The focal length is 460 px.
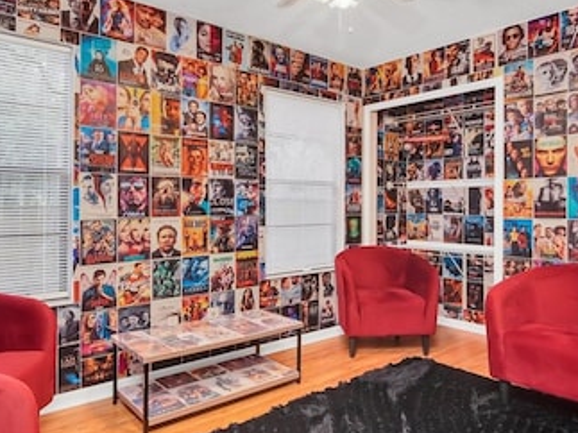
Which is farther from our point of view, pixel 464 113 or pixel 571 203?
pixel 464 113

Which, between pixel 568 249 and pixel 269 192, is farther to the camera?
pixel 269 192

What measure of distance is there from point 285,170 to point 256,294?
3.81ft

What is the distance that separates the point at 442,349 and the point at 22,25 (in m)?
4.05

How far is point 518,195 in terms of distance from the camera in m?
3.72

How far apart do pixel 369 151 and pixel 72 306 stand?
10.4 feet

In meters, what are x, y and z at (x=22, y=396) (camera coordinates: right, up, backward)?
(-0.88, -0.60, -1.60)

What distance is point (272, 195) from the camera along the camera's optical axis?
422cm

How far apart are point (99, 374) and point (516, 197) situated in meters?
3.44

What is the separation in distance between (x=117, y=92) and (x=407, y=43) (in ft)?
8.38

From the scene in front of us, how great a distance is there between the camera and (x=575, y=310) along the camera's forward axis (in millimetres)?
3049

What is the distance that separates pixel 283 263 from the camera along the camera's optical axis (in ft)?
14.1

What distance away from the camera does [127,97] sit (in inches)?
133

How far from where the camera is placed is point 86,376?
3219mm

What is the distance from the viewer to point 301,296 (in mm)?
4388

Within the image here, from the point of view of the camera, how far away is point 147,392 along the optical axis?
2675 mm

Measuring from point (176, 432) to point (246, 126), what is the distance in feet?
7.85

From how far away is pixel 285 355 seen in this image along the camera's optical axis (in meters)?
3.99

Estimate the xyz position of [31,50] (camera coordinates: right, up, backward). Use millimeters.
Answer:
(-1673, 1085, -3039)

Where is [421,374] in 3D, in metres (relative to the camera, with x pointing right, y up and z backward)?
(1.00, -1.18, -3.46)
